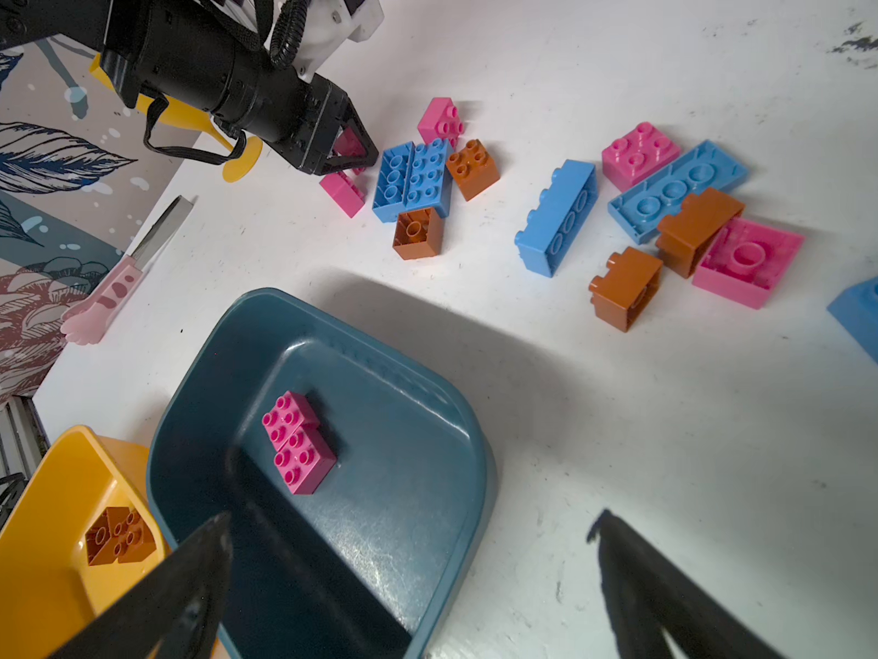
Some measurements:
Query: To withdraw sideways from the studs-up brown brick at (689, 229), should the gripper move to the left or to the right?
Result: left
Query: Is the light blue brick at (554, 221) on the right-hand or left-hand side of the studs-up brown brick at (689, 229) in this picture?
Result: left
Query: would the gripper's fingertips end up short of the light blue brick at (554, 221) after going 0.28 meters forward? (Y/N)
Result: N
